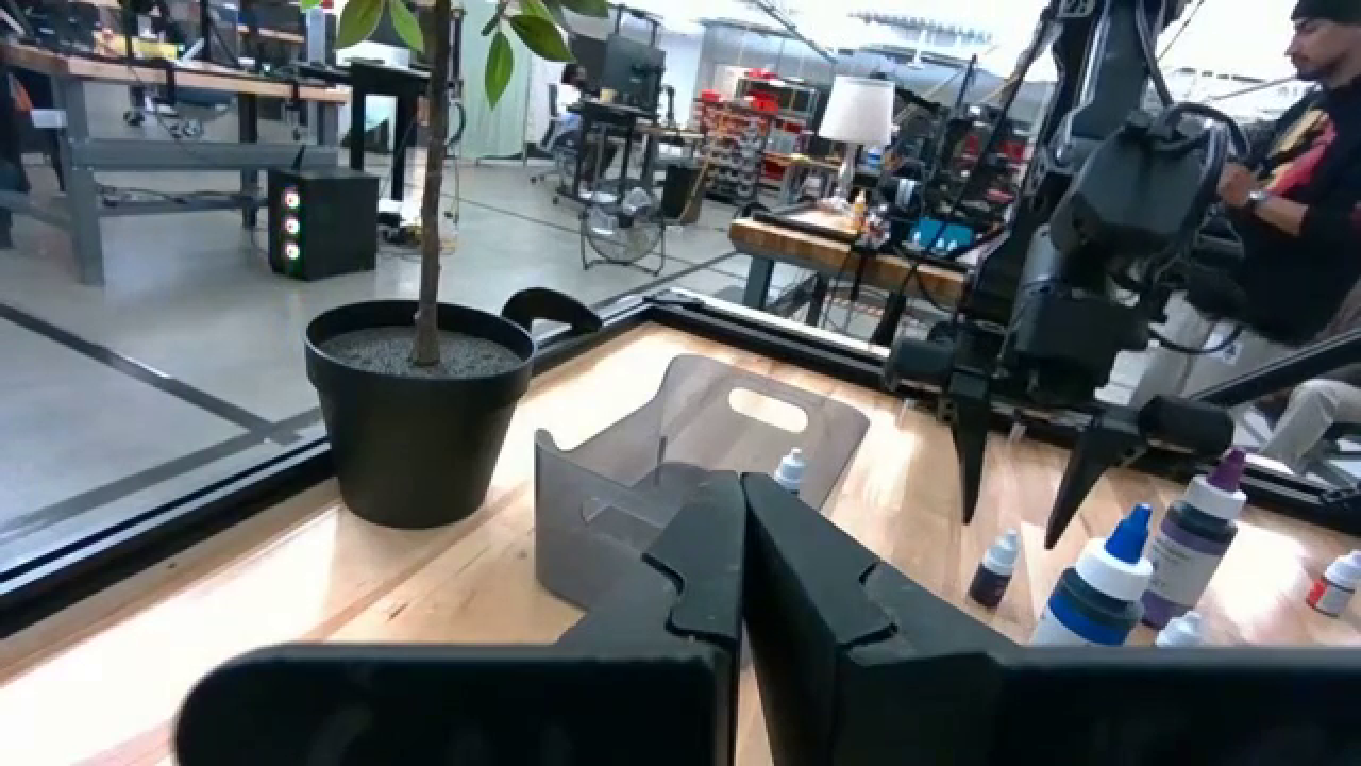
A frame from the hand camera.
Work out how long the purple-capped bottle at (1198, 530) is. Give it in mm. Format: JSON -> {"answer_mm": 123}
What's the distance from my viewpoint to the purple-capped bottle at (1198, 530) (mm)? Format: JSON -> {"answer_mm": 407}
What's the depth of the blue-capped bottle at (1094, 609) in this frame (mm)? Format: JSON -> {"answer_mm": 305}
